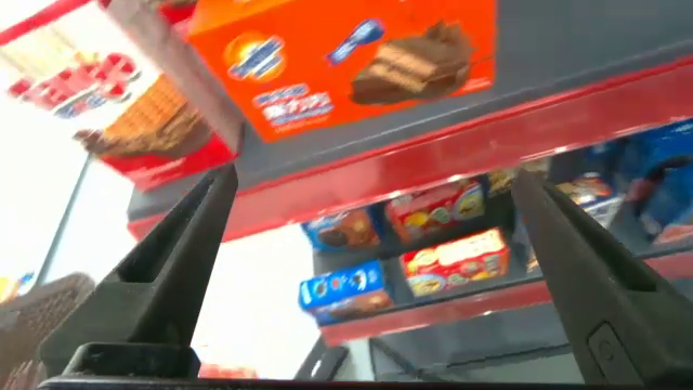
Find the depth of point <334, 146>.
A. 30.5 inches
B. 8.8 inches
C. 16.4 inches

B

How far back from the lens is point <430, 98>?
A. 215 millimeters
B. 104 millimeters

A

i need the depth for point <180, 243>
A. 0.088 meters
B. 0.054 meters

A

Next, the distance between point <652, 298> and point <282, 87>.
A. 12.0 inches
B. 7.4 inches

B

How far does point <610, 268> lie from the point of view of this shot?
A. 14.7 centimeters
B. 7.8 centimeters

B

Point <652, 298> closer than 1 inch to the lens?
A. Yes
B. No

B

